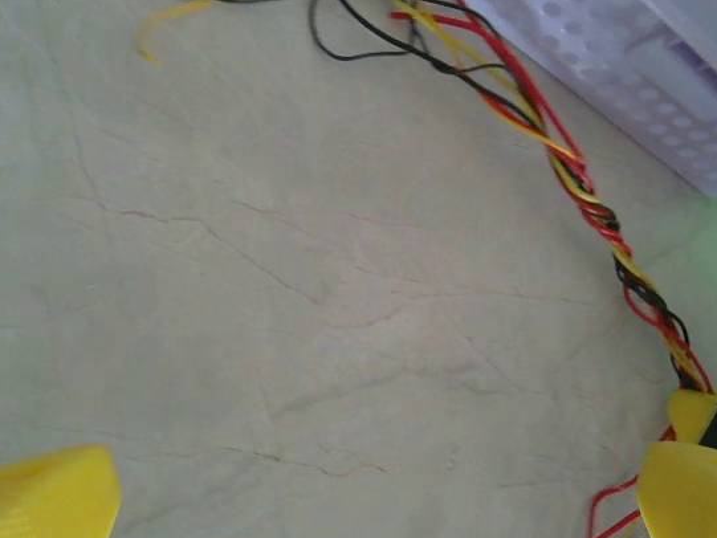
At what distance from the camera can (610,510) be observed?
295 mm

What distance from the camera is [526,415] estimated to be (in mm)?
272

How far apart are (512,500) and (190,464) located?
0.542ft

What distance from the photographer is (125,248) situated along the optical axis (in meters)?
0.196

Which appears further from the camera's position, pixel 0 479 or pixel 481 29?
pixel 481 29

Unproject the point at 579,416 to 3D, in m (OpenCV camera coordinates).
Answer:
(0.125, 0.083, 0.288)

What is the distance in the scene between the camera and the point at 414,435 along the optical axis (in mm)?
243

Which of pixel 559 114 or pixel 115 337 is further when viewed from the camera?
pixel 559 114

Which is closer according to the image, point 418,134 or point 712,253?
point 418,134

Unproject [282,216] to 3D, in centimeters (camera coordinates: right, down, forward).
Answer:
(-3.2, -2.2, 22.1)

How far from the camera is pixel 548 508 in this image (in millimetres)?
276

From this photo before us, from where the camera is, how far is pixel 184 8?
20.8cm

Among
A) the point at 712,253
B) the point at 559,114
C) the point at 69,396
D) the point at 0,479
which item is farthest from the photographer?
the point at 712,253

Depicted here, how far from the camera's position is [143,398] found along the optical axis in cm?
19.6

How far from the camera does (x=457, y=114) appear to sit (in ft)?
0.856

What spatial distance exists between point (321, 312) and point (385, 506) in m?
0.095

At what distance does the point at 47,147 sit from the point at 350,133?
119 millimetres

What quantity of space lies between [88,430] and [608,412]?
0.882 ft

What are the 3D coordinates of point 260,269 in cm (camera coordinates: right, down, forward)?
(-4.0, 0.0, 21.6)

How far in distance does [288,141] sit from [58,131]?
0.279 feet

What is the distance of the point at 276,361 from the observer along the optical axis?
21.8 cm

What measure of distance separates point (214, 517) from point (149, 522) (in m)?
0.024

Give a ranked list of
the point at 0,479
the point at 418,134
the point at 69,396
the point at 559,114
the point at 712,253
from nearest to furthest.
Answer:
1. the point at 0,479
2. the point at 69,396
3. the point at 418,134
4. the point at 559,114
5. the point at 712,253
